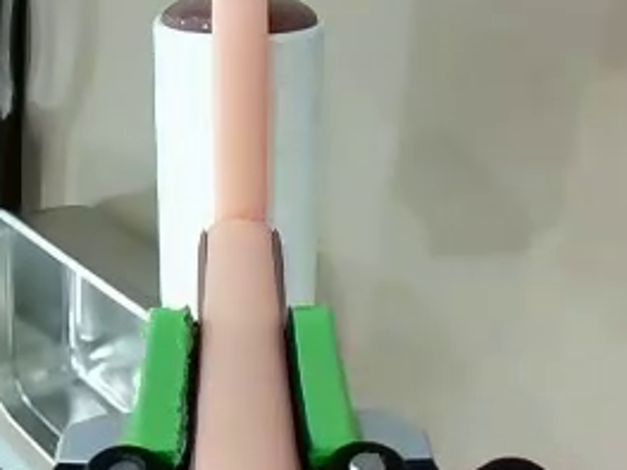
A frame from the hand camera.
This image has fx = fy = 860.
the lint roller @ (x=239, y=156)/the small rectangular steel pan @ (x=34, y=347) closer to camera: The lint roller.
pixel (x=487, y=237) or pixel (x=13, y=201) farther away: Pixel (x=13, y=201).
nearer item, pixel (x=342, y=120) vs pixel (x=559, y=344): Pixel (x=559, y=344).
